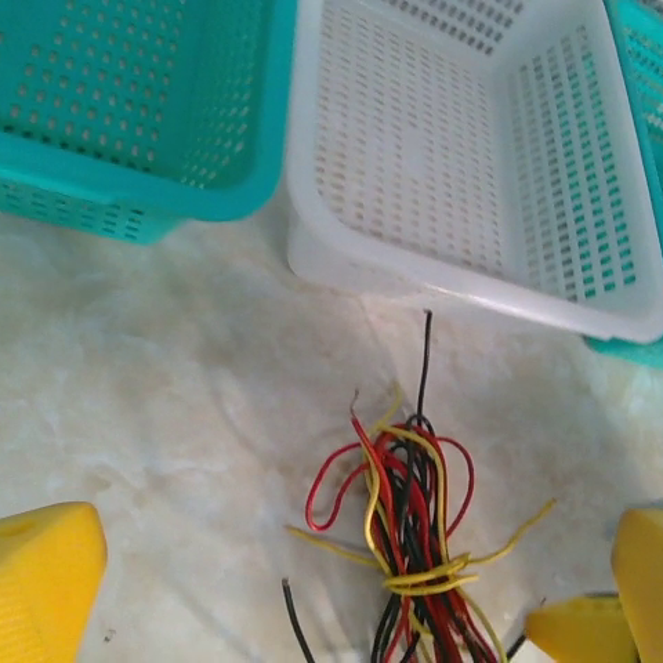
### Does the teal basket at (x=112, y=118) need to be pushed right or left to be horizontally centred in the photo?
right

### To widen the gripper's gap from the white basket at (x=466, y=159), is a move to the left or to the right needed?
left

